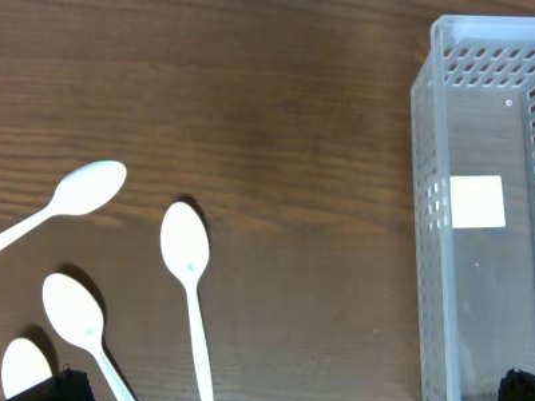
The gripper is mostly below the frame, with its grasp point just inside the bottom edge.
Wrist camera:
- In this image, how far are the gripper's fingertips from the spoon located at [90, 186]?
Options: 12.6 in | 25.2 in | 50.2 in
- 12.6 in
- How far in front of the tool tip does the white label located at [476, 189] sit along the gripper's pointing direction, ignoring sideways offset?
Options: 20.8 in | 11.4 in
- 11.4 in
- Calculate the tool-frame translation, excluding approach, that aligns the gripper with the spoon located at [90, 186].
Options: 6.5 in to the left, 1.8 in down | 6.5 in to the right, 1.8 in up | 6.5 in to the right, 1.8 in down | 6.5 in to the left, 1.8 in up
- 6.5 in to the left, 1.8 in down
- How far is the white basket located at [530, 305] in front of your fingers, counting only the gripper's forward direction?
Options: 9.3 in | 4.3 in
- 9.3 in
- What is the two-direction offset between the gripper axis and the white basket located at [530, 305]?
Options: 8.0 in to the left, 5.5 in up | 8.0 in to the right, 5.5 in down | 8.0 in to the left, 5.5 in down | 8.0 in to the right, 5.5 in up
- 8.0 in to the right, 5.5 in down
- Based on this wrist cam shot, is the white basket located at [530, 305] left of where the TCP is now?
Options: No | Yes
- No
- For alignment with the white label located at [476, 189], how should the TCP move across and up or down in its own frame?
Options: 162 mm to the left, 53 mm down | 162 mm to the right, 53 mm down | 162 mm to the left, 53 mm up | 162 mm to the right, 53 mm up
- 162 mm to the right, 53 mm down
